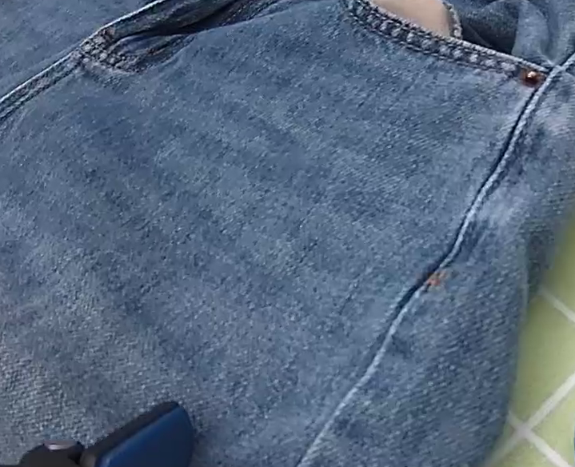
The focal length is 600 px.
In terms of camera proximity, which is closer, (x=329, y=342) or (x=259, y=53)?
(x=329, y=342)

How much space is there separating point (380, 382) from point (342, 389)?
0.039ft

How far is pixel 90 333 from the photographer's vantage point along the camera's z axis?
165 mm

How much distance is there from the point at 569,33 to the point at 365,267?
0.401ft

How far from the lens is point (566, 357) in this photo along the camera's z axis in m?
0.156

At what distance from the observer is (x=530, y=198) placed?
155 millimetres

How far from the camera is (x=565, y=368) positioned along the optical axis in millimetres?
155

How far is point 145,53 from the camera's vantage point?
255 millimetres

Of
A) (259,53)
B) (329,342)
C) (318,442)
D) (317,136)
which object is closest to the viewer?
(318,442)

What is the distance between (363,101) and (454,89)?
3.1cm

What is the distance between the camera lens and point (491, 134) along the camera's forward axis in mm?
175

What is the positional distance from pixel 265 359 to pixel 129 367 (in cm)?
3.8

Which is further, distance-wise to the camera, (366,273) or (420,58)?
(420,58)

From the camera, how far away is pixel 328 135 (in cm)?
19.8

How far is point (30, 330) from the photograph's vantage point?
165 millimetres

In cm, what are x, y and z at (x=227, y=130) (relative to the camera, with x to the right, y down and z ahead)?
(-2.2, -3.7, 21.3)

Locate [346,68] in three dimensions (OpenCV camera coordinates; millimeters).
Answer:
(20, -60, 211)

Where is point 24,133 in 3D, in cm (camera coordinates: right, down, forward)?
(-11.2, -4.2, 23.2)

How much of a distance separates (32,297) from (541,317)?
15.7 centimetres

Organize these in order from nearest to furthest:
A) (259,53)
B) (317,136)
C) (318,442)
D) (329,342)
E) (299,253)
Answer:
(318,442) < (329,342) < (299,253) < (317,136) < (259,53)

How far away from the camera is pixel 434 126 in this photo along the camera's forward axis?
186mm

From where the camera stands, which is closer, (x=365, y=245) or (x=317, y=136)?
(x=365, y=245)

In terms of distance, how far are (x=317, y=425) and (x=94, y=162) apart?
5.19 inches
